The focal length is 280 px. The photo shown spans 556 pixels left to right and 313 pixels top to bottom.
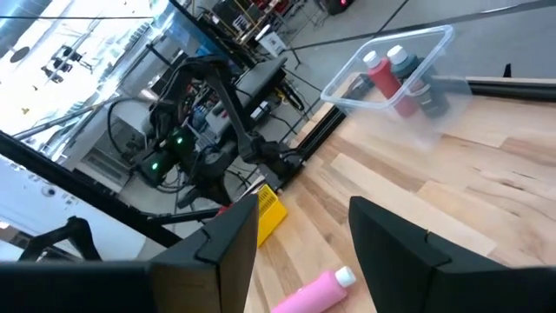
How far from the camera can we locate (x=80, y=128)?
4.000 metres

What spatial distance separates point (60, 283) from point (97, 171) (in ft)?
17.057

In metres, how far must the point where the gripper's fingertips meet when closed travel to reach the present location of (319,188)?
0.610

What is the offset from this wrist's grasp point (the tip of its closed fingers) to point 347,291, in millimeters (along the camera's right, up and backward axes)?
(104, -203, -358)

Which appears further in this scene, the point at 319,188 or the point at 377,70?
the point at 319,188

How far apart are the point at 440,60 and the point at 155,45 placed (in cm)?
442.6

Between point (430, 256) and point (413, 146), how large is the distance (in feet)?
1.836

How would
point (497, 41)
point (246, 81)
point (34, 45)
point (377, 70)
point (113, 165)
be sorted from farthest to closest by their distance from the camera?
point (113, 165) > point (34, 45) > point (497, 41) > point (246, 81) > point (377, 70)

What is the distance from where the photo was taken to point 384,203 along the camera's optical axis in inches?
20.87

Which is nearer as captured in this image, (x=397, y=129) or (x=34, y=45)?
(x=397, y=129)

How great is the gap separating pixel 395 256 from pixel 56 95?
482.9cm

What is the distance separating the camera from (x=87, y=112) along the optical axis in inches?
156.67

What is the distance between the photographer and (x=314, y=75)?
3.816m

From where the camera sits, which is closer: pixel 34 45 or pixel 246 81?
pixel 246 81

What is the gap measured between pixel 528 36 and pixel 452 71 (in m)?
1.791

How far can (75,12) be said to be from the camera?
140.15 inches

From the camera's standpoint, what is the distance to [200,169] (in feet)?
2.087

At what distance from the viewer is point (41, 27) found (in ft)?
11.347

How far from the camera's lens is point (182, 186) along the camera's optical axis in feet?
2.089

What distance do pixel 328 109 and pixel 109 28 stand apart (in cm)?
406.7

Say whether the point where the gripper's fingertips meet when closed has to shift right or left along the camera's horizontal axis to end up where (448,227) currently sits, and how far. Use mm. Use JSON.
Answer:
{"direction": "right", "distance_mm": 241}

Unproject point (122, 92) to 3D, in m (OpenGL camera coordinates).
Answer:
(-2.285, 0.957, -4.082)

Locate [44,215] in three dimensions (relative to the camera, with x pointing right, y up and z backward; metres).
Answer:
(-2.860, -0.691, -3.412)

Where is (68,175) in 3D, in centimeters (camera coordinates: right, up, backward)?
(-51.7, -4.1, -68.6)

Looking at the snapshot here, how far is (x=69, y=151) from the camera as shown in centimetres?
401.0

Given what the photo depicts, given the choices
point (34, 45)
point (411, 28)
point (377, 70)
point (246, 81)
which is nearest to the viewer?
point (377, 70)

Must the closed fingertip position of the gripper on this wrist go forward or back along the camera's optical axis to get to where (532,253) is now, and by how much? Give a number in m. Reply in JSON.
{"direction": "forward", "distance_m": 0.219}
